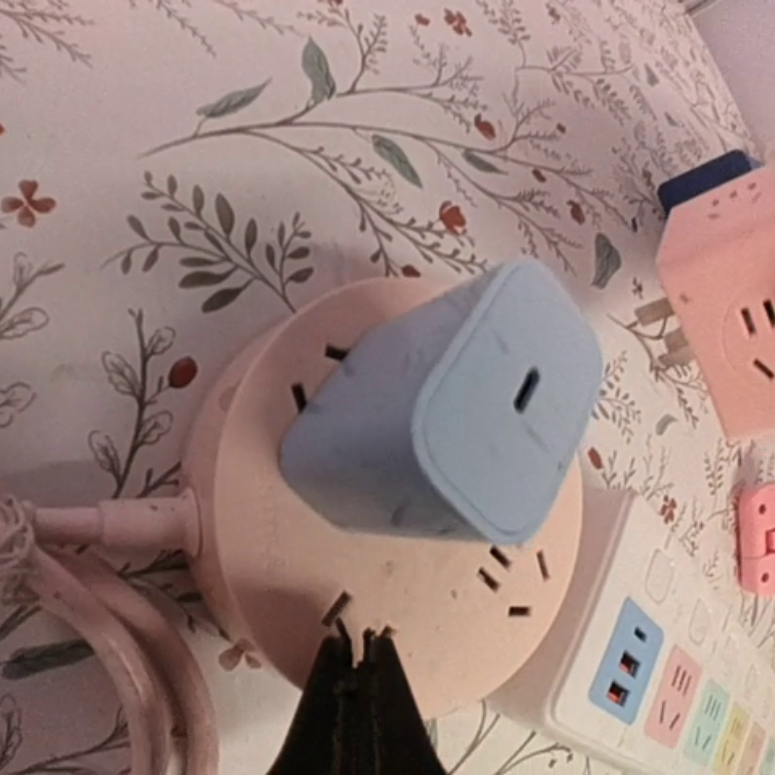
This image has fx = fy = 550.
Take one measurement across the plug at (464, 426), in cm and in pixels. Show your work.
Actual size ≈ 5.5 cm
Opposite edges: (308, 503), (601, 360)
Size in the image = √((601 - 308)² + (503 - 360)²) = 326 px
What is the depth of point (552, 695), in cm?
12.3
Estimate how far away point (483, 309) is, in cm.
7.4
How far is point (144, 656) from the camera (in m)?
0.095
